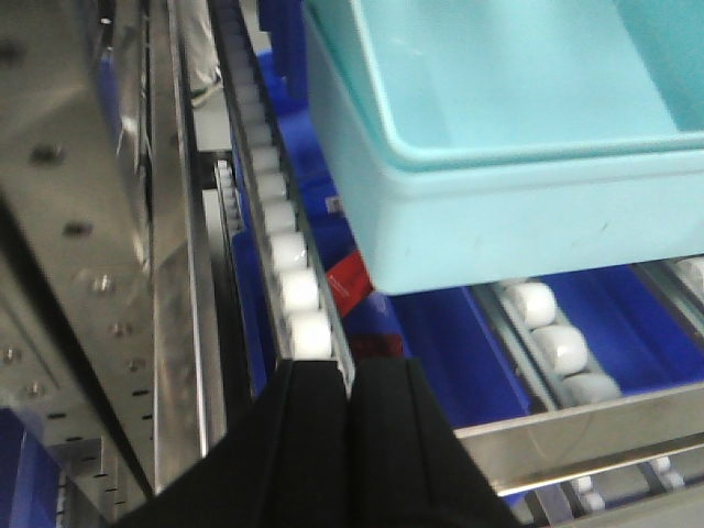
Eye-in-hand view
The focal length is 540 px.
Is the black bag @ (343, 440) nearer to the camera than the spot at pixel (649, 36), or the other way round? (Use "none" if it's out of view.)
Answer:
none
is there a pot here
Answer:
no
Distance, the spot at pixel (693, 84) to the spot at pixel (84, 268) in meters?
Answer:
0.44 m
Need depth of the spot at pixel (21, 234) from the camera. In meters, please.
Answer:
0.25 m
